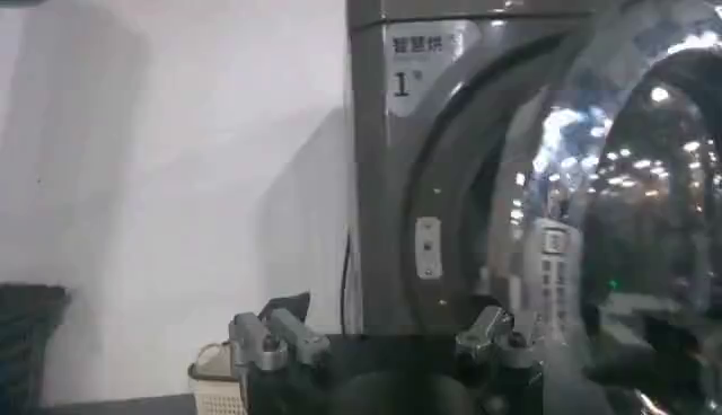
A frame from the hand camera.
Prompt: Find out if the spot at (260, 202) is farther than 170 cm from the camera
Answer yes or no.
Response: no

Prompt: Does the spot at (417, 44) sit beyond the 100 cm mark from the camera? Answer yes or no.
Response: no

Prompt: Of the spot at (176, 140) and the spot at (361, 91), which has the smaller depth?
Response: spot at (361, 91)

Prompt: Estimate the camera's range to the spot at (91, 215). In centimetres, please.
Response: 128

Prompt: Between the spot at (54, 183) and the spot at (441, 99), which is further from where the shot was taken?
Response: spot at (54, 183)

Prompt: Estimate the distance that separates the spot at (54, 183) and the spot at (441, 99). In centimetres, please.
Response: 140

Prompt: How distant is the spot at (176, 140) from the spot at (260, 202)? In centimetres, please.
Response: 36

